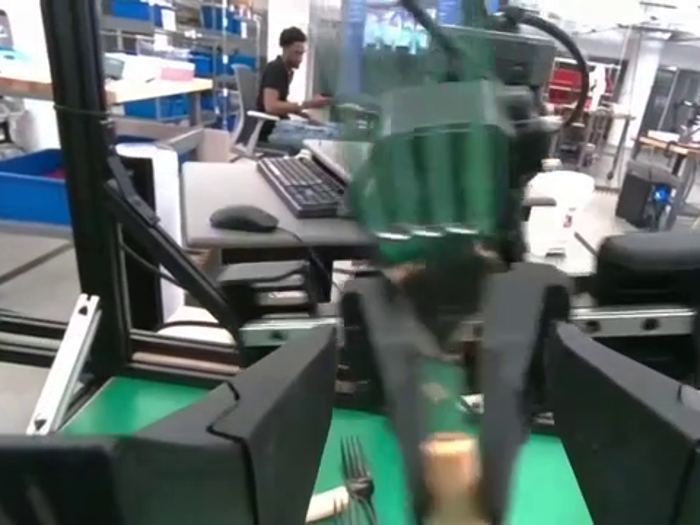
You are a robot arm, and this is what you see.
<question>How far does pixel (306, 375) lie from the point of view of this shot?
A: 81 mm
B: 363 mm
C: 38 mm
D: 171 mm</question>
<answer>A: 81 mm</answer>
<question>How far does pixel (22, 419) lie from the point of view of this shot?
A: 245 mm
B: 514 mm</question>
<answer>B: 514 mm</answer>
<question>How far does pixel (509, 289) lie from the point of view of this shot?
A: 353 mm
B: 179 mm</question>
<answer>B: 179 mm</answer>
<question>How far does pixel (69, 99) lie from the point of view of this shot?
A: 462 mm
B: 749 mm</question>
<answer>A: 462 mm</answer>
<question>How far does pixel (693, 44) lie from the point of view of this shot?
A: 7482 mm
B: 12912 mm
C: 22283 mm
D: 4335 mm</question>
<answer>D: 4335 mm</answer>
